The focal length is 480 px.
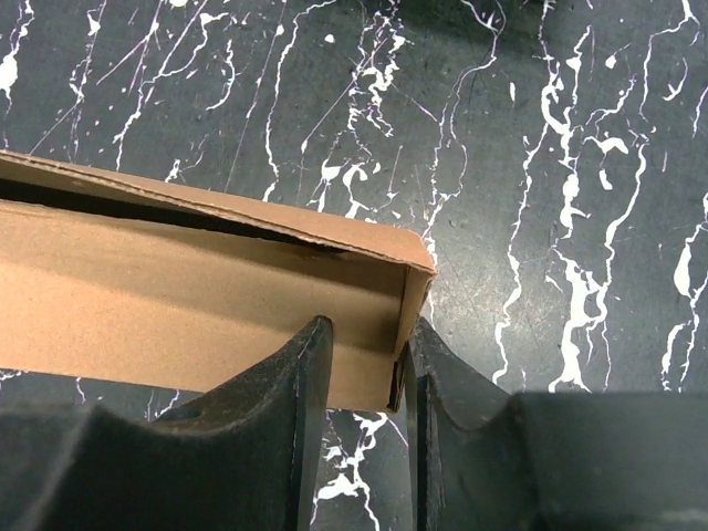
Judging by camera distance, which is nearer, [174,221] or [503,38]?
[174,221]

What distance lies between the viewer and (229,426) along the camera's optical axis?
0.062 metres

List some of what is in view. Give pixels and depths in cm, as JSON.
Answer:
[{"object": "carton", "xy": [142, 298], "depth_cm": 15.8}]

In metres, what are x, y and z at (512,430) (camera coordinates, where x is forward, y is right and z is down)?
(0.039, 0.013, 0.014)

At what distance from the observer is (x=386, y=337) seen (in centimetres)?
15.8

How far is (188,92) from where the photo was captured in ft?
0.843

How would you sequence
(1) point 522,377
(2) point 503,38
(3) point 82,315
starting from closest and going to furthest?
(3) point 82,315 < (1) point 522,377 < (2) point 503,38

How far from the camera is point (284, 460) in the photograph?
0.287 ft

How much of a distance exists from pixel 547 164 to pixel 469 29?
0.281 feet

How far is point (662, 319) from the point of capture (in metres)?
0.239

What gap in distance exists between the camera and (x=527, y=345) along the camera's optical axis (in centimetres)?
23.9

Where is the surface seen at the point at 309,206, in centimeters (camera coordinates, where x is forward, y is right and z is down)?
(24.9, -2.2, -3.0)

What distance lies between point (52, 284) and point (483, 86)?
217mm

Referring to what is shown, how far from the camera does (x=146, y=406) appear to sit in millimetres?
240

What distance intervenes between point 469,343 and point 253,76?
0.179 metres

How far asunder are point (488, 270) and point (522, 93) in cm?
9.9

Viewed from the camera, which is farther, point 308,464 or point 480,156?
point 480,156

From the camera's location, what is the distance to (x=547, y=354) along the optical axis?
0.782 feet
